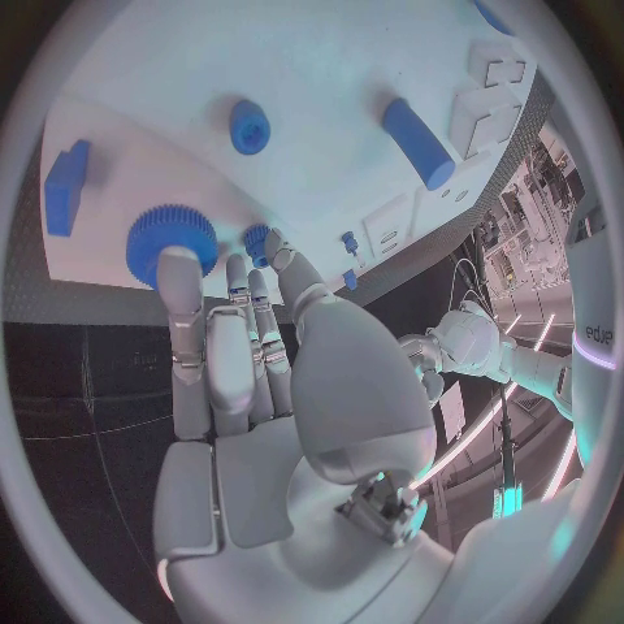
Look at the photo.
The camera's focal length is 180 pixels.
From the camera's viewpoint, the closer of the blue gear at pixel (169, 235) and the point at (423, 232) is the blue gear at pixel (169, 235).
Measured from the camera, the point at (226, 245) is 12.4 centimetres away.
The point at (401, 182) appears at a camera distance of 13.0 centimetres.
